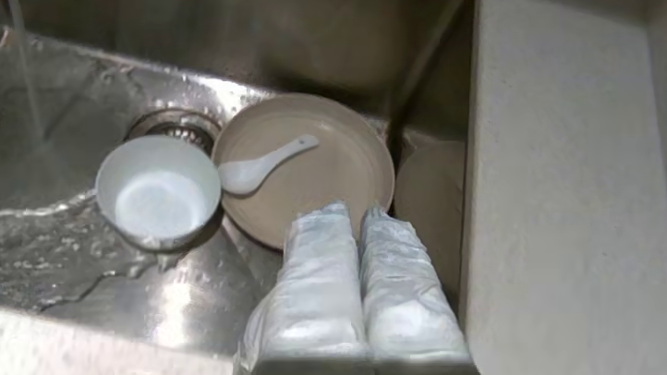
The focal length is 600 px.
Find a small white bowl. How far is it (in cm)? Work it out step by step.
Pixel: (158, 190)
Edges: (117, 147), (201, 231)
Size in pixels = √((201 − 117)² + (231 − 147)²) = 119 px
Real size ≈ 12.5 cm
Distance from the camera = focal length × real size ÷ size in pixels = 600 × 12.5 ÷ 119 = 63.0 cm
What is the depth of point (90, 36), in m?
0.69
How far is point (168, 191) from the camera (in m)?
0.63
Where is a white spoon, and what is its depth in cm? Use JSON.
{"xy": [263, 165], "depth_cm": 66.4}
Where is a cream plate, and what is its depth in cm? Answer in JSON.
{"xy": [338, 171], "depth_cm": 67.9}
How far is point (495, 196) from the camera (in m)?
0.43
